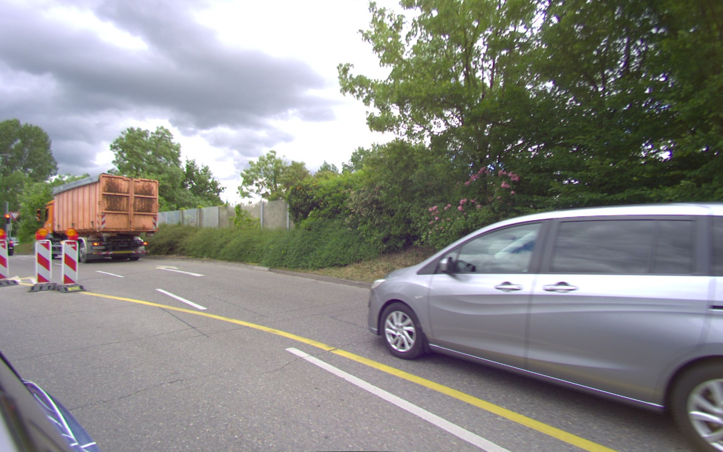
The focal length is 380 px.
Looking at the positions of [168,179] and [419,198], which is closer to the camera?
[419,198]

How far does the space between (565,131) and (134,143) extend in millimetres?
46808

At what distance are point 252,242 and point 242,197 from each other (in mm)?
4021

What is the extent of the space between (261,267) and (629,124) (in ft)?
36.9

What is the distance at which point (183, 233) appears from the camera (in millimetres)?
20287

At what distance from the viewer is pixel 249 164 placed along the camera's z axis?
60.5ft

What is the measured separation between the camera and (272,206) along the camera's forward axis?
53.6 feet

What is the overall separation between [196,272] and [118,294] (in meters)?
4.86

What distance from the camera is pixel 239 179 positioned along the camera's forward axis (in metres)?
17.8

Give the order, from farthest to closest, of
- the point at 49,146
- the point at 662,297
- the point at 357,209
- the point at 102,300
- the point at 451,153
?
1. the point at 49,146
2. the point at 357,209
3. the point at 451,153
4. the point at 102,300
5. the point at 662,297

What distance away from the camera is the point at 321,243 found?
474 inches

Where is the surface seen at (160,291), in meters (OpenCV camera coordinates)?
(-4.95, 1.64, 9.50)

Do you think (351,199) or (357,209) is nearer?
(357,209)

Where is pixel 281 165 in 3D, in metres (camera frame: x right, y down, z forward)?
(-3.54, -2.70, 17.75)

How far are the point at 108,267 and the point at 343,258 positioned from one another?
12.9 meters

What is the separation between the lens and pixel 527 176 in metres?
8.54

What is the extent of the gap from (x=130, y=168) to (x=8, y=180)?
4622 centimetres

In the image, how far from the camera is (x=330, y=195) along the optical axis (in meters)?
13.2

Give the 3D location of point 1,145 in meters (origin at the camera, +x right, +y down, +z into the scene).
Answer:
(-67.46, -14.65, 71.45)

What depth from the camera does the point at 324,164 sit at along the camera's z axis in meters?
40.3

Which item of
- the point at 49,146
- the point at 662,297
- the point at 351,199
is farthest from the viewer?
the point at 49,146

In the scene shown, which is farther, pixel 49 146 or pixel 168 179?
pixel 49 146

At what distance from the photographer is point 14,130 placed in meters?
72.0
